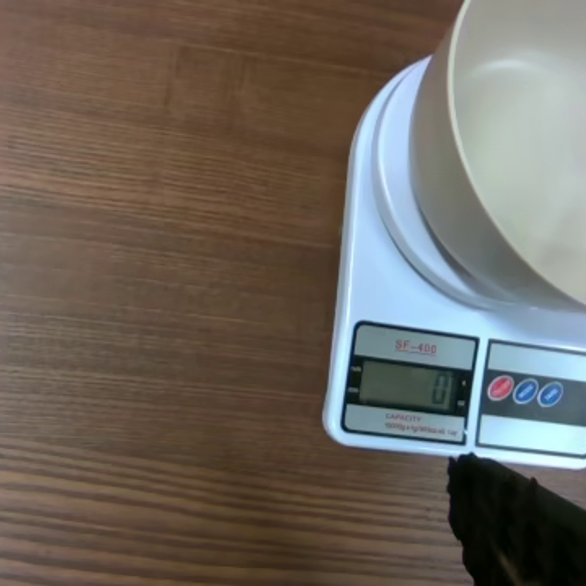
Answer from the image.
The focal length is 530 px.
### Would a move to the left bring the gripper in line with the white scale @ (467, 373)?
No

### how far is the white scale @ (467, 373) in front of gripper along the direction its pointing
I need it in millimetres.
152 millimetres

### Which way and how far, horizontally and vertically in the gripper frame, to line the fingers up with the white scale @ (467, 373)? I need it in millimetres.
Right: 128 millimetres, then down: 81 millimetres

